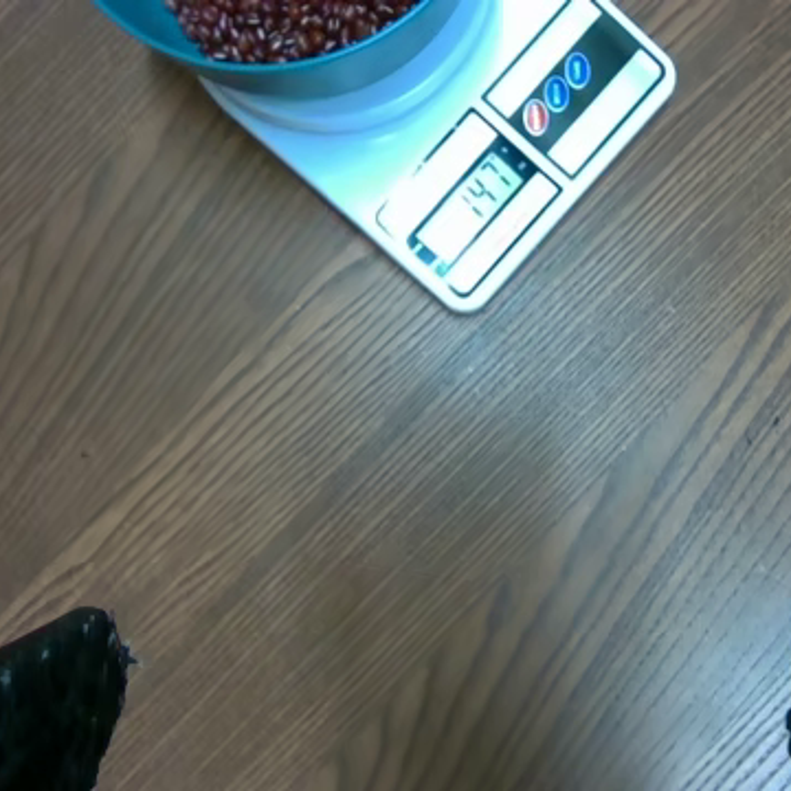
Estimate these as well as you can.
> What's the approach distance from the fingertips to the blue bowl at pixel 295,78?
around 0.216 metres
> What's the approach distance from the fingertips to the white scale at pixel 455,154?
around 0.266 metres
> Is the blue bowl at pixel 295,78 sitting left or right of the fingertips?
left
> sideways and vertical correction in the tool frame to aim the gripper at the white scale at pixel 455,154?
left by 0.007 metres; up by 0.029 metres
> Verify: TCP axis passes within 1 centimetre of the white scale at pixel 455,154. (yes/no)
no
